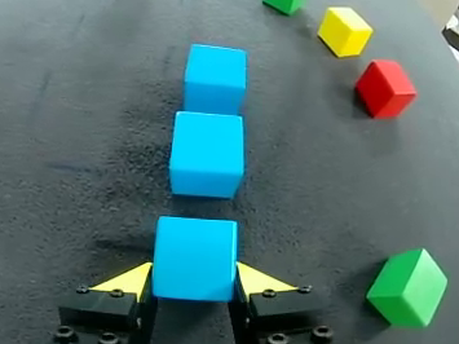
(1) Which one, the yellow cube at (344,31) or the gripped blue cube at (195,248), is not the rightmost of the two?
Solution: the gripped blue cube
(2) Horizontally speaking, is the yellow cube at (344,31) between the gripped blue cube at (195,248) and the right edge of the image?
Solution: yes
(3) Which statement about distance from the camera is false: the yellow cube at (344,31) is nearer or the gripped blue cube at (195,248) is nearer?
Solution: the yellow cube is nearer
